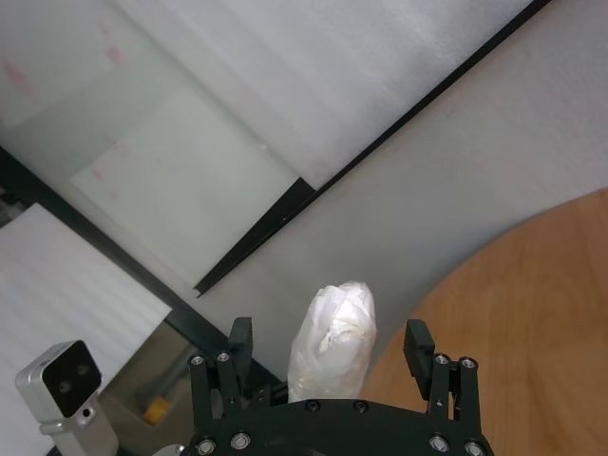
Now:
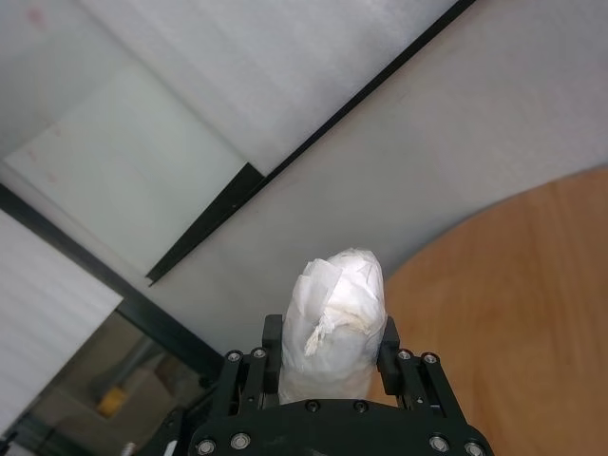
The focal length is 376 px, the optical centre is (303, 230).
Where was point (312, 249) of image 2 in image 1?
[358, 259]
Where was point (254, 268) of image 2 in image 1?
[300, 278]
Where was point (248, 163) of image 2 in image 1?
[300, 178]
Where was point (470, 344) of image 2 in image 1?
[523, 344]
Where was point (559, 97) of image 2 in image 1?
[606, 109]
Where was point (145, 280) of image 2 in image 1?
[193, 292]
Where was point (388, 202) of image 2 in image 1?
[435, 213]
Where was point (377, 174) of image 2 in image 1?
[425, 186]
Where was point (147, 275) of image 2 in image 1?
[195, 287]
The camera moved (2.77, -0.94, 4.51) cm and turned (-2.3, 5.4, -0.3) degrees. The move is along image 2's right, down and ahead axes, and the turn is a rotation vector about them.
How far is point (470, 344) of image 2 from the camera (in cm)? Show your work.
Match in image 1: (523, 344)
Lens distortion: small
Without the rotation = (523, 344) rotated by (2.3, -5.4, 0.3) degrees = (475, 324)
Disparity in y = 324 - 344 = -20 px
Pixels from centre = 324 - 230 = 94 px
Depth = (focal length × move down - pixels from centre × move ahead) / disparity = (376 × (-0.94) - 94 × 4.51) / (-20) = (-353.44 - 423.94) / (-20) = -777.38 / (-20) = 38.9 cm
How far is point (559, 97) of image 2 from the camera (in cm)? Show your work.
Match in image 1: (606, 109)
Lens distortion: small
Without the rotation = (606, 109) rotated by (2.3, -5.4, 0.3) degrees = (556, 102)
Disparity in y = 102 - 97 = 5 px, too small to triangulate
Estimated depth ≈ 39.9 cm
